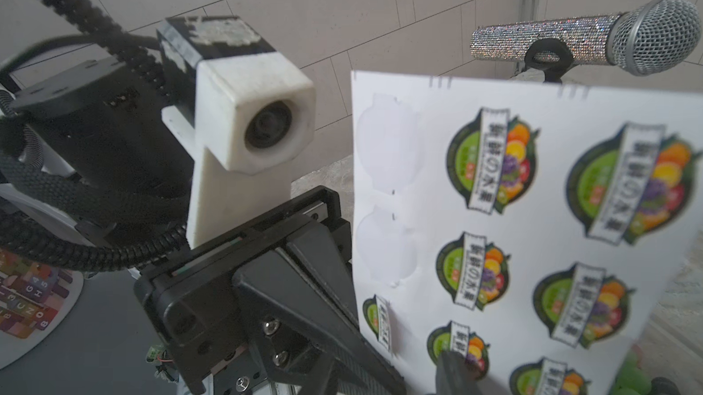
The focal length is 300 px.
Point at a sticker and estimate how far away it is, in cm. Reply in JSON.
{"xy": [492, 148], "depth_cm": 6.3}
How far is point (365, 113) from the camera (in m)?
0.078
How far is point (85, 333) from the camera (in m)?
0.460
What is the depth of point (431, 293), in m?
0.086
